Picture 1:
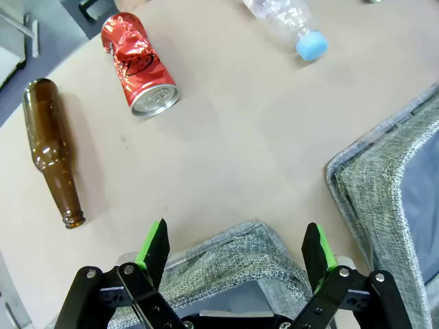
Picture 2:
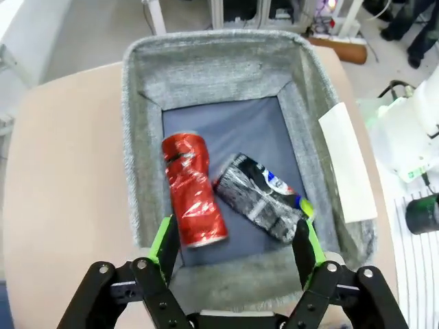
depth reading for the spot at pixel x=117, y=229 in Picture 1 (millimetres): 257
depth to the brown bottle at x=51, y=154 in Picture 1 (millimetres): 245
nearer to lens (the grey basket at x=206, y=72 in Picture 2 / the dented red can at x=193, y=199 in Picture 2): dented red can
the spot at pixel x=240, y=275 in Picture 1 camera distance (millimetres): 131
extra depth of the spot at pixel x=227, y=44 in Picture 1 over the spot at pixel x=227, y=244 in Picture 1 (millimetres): 42
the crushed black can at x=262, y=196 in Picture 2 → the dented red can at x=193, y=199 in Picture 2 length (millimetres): 71
